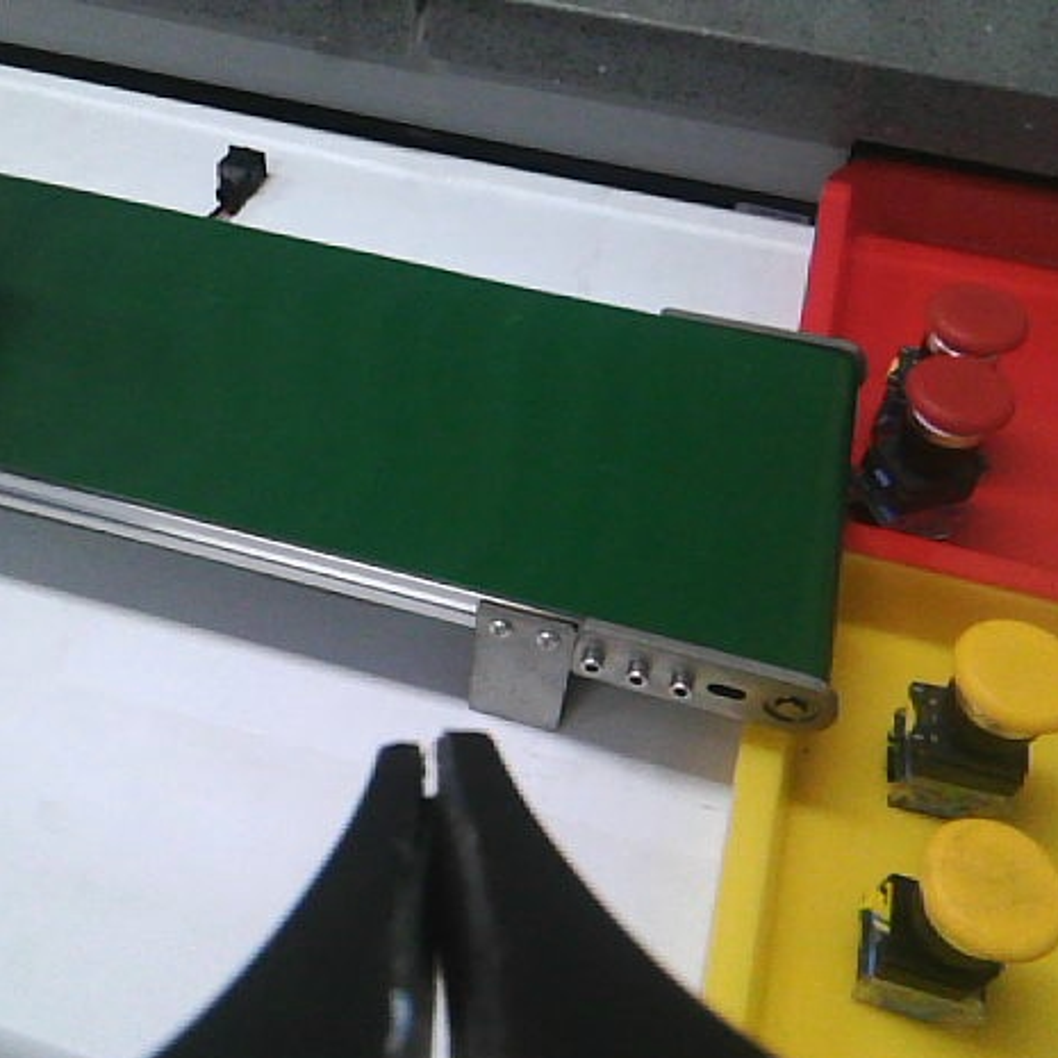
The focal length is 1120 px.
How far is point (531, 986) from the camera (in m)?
0.07
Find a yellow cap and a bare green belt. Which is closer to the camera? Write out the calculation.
Yellow cap: pixel (995, 897), depth ≈ 29.0 cm
Bare green belt: pixel (597, 478), depth ≈ 38.7 cm
Comparison: 29.0 < 38.7
Closer: yellow cap
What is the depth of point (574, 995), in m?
0.07
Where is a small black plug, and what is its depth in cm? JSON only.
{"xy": [242, 169], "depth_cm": 60.2}
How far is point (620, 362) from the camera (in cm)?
42.2
